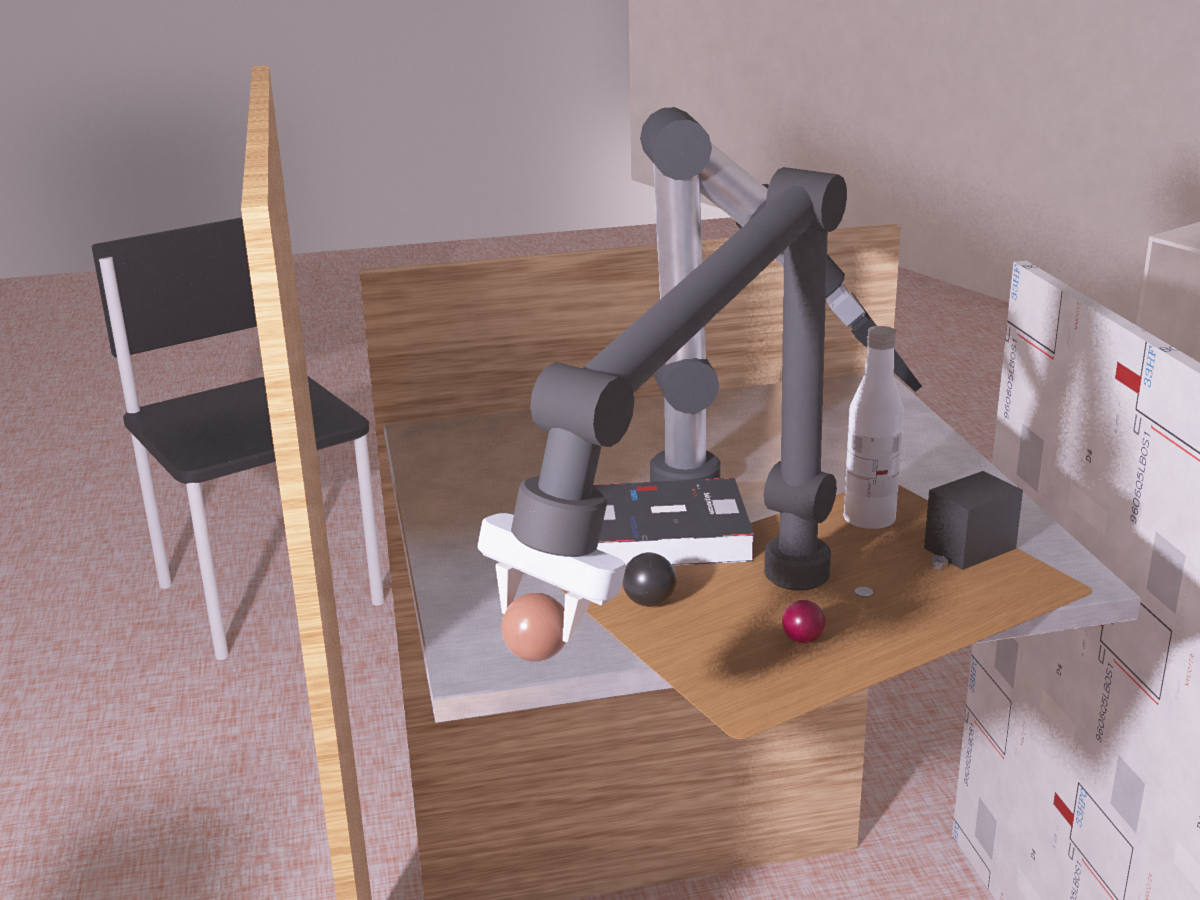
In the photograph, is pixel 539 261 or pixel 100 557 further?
pixel 100 557

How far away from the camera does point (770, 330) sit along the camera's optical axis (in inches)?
77.61

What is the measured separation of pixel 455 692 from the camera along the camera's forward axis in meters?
1.309

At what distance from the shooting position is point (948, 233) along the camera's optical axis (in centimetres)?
517.9

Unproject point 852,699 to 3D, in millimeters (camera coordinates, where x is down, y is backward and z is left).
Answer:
(415, -2283, -419)

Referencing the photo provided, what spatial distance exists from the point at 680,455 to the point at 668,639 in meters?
0.327

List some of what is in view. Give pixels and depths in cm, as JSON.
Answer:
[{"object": "ball", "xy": [534, 627], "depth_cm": 106.2}, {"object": "book", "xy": [677, 521], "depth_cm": 153.8}]

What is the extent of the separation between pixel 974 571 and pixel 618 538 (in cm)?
38.7

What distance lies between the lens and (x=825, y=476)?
55.86 inches

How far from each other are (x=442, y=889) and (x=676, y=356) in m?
1.122

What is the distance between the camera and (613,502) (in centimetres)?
158.4

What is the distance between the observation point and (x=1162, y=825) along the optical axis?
1783 mm

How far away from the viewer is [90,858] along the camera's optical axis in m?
2.451

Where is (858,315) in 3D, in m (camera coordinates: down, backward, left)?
(-0.156, -1.598, -0.301)

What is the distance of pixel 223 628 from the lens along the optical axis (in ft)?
9.838

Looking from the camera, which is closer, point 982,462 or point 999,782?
point 982,462

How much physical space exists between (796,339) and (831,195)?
0.148 meters

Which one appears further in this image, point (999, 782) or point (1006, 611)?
point (999, 782)
